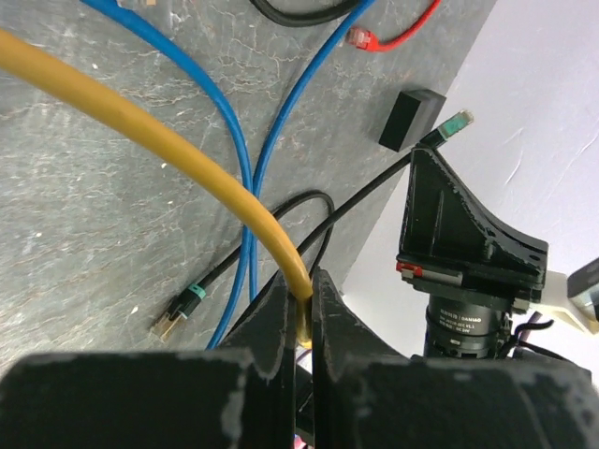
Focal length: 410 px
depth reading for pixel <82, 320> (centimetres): 21.3
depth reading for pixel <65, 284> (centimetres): 19.0
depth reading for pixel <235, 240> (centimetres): 31.3
